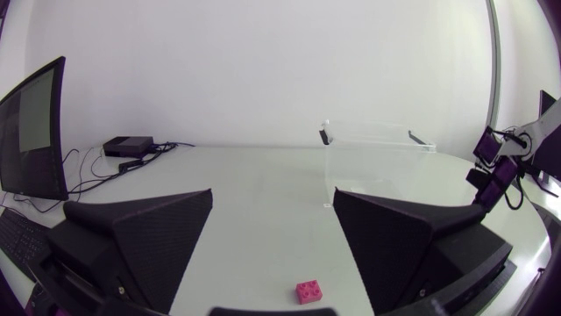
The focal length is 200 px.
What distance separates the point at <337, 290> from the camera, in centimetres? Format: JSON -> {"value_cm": 24.0}
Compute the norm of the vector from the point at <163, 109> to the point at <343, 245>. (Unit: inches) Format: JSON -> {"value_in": 32.7}
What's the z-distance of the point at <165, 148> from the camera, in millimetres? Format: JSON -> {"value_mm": 756}
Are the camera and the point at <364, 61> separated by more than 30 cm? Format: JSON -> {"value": true}
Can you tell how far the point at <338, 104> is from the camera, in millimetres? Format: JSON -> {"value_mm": 766}
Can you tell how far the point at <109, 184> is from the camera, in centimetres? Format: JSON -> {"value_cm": 48.2}
